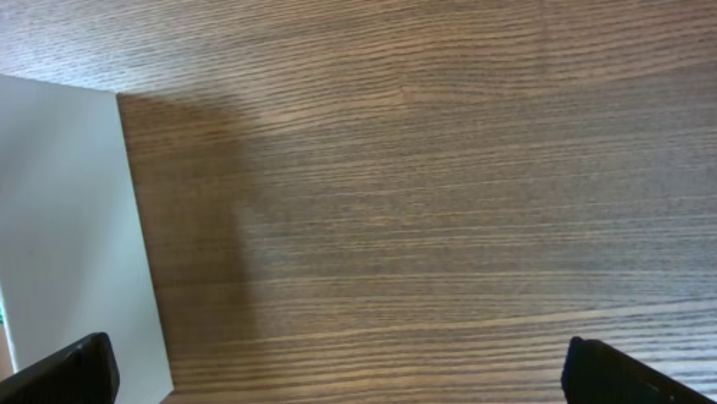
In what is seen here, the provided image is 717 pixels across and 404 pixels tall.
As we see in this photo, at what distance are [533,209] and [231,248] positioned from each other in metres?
0.171

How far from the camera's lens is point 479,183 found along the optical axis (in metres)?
0.254

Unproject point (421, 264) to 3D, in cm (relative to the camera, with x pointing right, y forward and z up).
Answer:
(3.5, 26.3, -3.5)

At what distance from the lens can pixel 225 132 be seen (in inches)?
10.54

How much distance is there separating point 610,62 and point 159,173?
10.10 inches

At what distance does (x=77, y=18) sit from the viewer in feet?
0.888

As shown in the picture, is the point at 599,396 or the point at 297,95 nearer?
the point at 599,396

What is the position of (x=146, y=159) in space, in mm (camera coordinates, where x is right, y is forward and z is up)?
(-126, 275, 25)

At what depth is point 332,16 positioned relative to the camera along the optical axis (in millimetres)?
252

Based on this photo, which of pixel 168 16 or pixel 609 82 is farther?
pixel 168 16

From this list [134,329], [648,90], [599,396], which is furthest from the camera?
[134,329]

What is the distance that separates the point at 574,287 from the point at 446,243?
72 mm

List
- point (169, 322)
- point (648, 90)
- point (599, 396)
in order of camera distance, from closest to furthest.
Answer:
1. point (599, 396)
2. point (648, 90)
3. point (169, 322)

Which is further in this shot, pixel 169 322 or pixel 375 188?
pixel 169 322

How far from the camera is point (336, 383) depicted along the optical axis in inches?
10.95

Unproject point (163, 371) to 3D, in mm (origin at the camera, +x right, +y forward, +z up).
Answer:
(-117, 283, -102)

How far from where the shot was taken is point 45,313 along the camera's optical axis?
0.200m

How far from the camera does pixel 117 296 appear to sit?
0.817 ft

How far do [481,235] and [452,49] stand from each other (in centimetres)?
10.1

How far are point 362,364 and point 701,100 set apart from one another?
228mm

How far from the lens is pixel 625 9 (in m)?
0.234

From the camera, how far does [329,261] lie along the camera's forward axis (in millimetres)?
269

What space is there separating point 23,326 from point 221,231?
10.8cm
